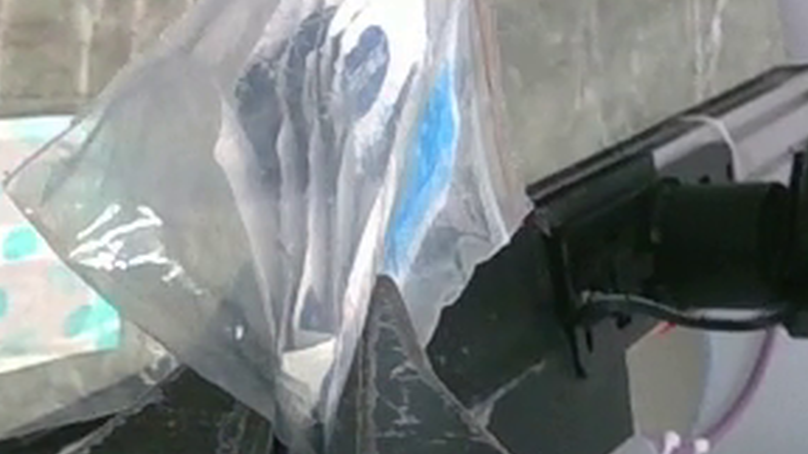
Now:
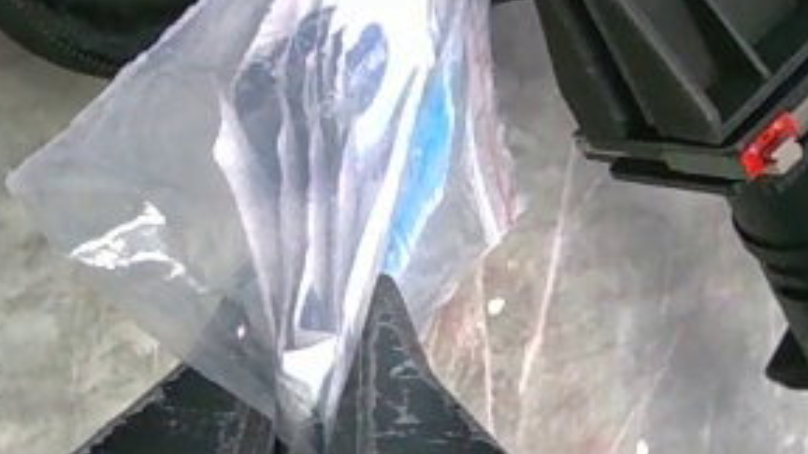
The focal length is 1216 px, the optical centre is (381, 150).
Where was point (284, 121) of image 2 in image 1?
moved
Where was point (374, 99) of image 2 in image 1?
moved
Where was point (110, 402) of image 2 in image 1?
out of view
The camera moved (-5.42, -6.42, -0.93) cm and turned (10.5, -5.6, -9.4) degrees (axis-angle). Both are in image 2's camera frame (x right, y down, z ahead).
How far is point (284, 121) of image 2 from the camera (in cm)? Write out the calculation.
In image 1: it moved, so can't triangulate
Depth ≈ 13.0 cm
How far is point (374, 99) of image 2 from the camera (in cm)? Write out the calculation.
In image 1: it moved, so can't triangulate
Depth ≈ 14.0 cm
